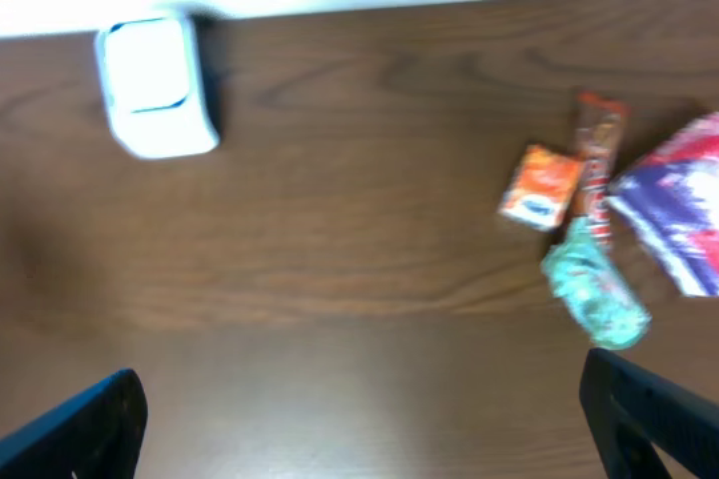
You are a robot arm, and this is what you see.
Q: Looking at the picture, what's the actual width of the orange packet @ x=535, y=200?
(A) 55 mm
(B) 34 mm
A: (A) 55 mm
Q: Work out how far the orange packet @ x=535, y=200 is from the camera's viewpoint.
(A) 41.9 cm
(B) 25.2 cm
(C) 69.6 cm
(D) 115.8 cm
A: (A) 41.9 cm
